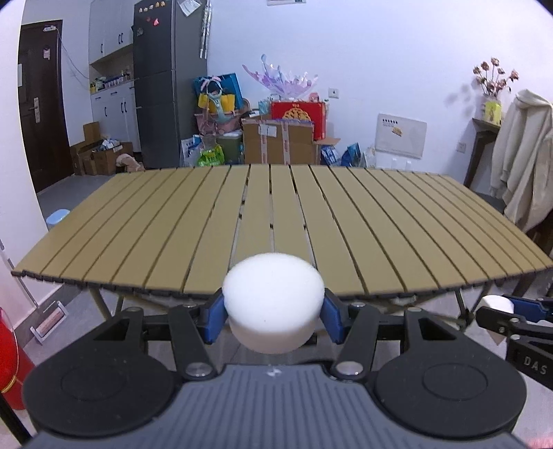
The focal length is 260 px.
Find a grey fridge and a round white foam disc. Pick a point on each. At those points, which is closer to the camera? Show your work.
Grey fridge: at (166, 46), depth ≈ 163.0 cm
Round white foam disc: at (273, 293), depth ≈ 12.4 cm
Compare the depths: 12.4 < 163.0
Closer to the camera: round white foam disc
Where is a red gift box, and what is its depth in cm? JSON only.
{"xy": [308, 111], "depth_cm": 169.2}
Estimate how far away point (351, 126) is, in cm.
203.2
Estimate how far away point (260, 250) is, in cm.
39.7
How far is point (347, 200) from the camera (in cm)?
56.4
